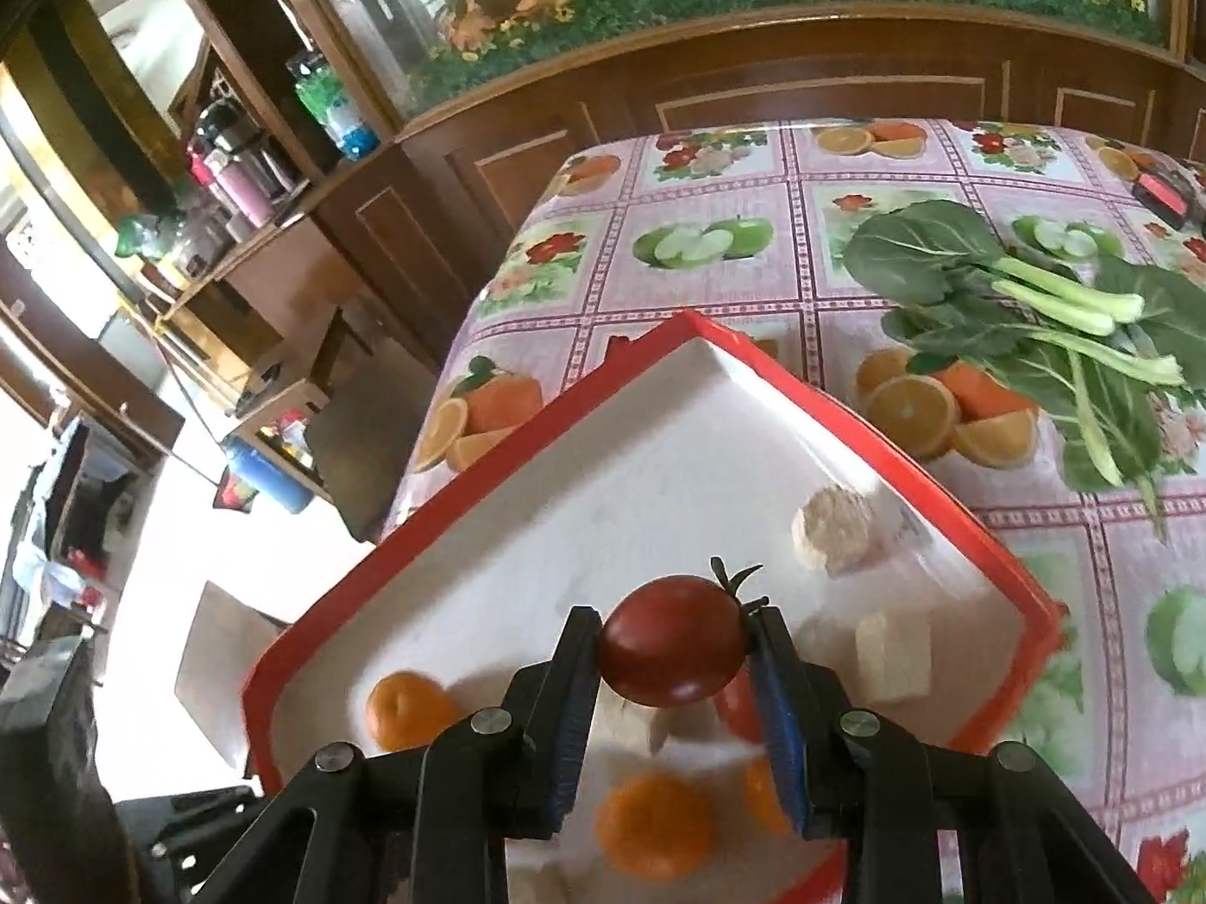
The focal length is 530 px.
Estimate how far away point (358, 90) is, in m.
0.72
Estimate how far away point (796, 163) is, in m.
0.31
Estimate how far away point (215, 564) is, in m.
1.44
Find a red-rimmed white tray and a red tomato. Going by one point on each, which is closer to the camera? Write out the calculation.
Red-rimmed white tray: pixel (689, 449), depth ≈ 22.5 cm
Red tomato: pixel (670, 643), depth ≈ 10.2 cm
Comparison: 10.2 < 22.5
Closer to the camera: red tomato
